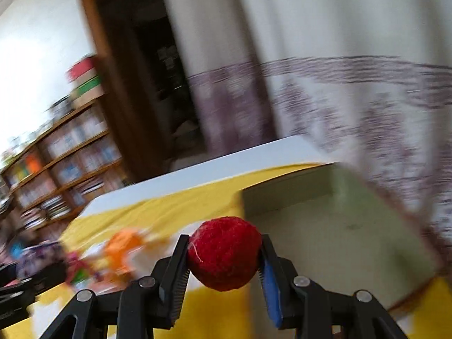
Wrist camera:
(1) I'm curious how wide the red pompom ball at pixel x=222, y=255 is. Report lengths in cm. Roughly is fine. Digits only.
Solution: 3
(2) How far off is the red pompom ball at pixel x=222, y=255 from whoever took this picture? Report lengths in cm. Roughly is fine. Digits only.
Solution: 10
